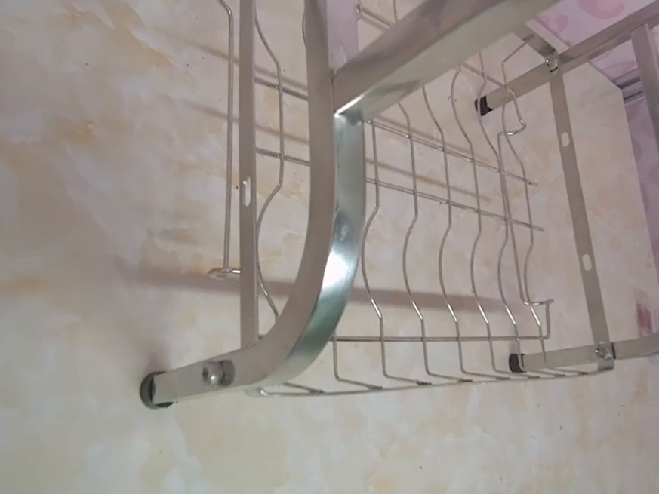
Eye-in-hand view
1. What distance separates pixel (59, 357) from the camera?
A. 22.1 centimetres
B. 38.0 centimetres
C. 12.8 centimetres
A.
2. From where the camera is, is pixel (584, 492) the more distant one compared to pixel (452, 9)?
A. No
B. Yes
B.
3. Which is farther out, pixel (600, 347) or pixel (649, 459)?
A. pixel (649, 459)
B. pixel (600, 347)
A.
